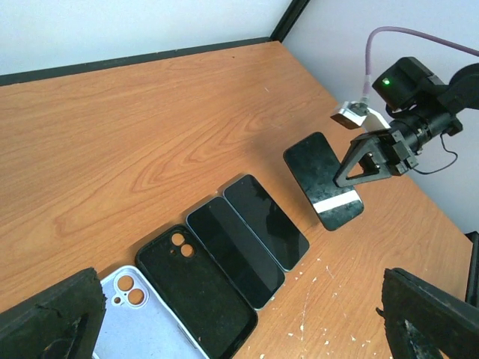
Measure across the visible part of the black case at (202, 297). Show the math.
Physical size ≈ 15.1 cm
Edge pixels: (155, 238), (240, 345)
Apparent size = √((240 − 155)² + (345 − 238)²) = 137 px
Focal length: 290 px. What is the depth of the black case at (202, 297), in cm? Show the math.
Distance from the camera = focal length × physical size ÷ apparent size = 290 × 15.1 ÷ 137 = 32.0 cm
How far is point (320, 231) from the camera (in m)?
0.477
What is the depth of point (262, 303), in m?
0.356
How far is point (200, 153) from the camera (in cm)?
44.7
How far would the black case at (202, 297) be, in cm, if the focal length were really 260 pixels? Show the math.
Distance from the camera = focal length × physical size ÷ apparent size = 260 × 15.1 ÷ 137 = 28.7 cm
